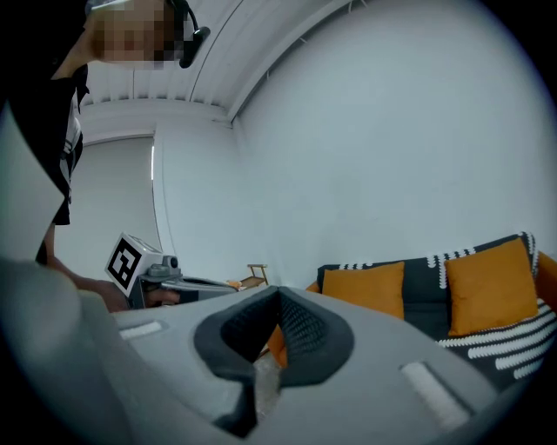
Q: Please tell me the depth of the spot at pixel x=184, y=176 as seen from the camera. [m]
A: ~1.163 m
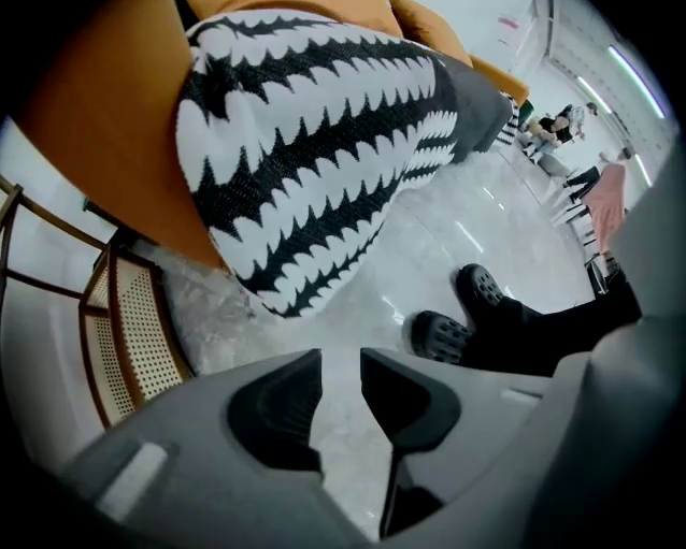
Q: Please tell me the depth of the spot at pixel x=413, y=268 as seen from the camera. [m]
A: ~0.414 m
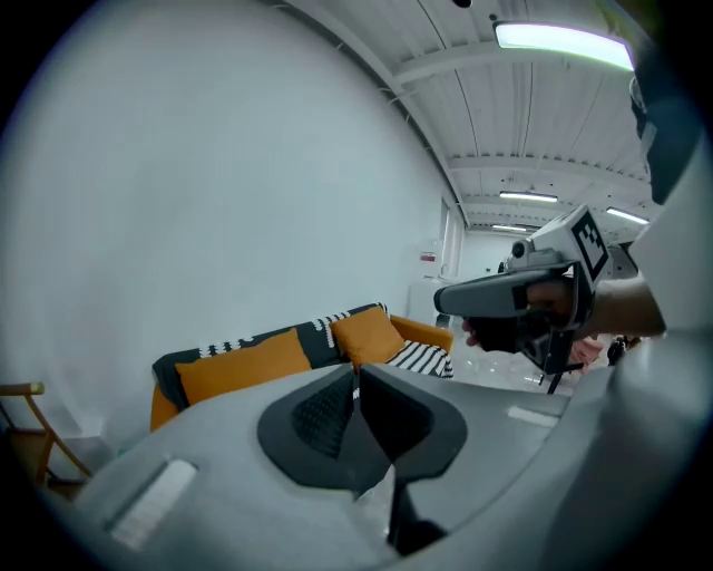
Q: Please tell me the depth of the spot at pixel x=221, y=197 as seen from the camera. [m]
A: ~0.541 m
